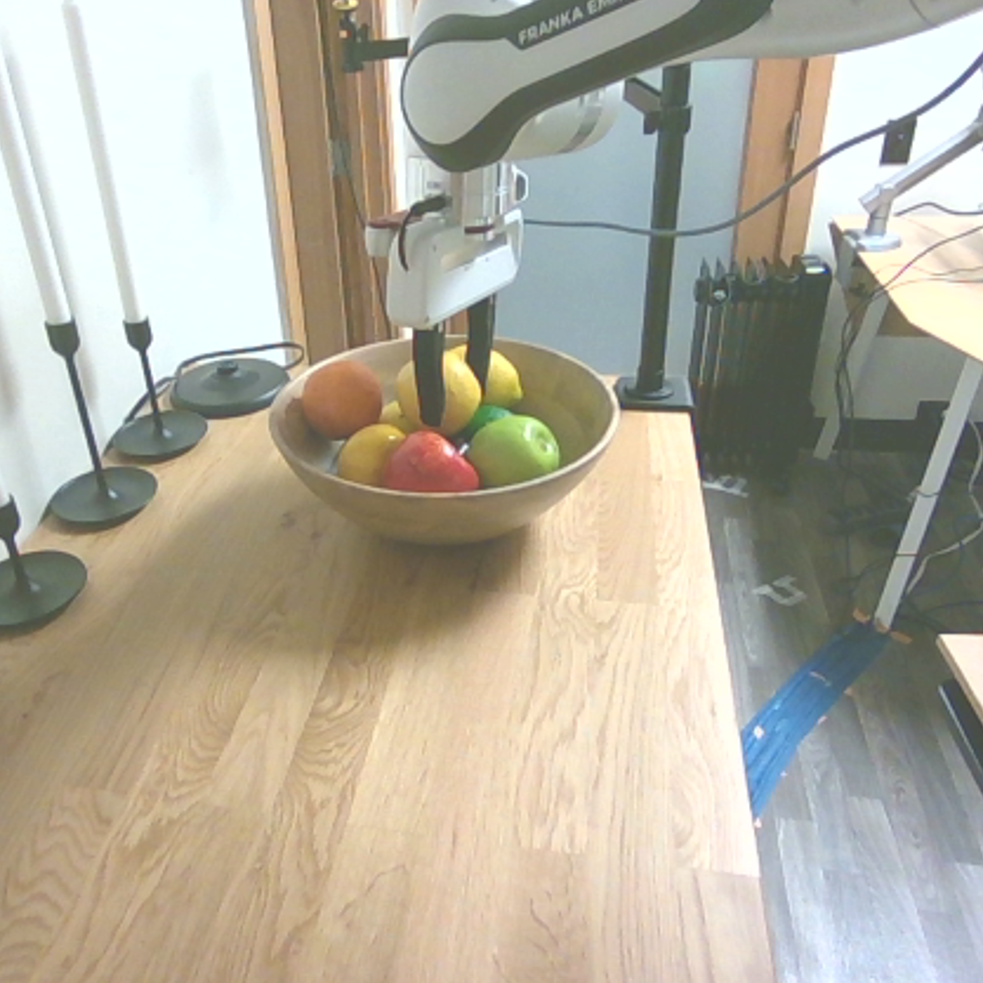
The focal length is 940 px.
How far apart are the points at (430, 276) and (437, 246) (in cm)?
2.5
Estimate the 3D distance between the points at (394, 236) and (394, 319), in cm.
6.4
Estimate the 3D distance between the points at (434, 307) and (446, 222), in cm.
7.0
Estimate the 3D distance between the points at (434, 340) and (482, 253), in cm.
9.5
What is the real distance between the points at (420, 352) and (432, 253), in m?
0.096
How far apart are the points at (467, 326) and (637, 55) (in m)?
0.360
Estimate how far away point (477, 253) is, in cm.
80.5
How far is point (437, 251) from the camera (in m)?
0.731
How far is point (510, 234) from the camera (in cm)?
85.4
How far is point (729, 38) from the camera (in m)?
0.517
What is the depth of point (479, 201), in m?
0.748
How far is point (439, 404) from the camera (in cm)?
81.0
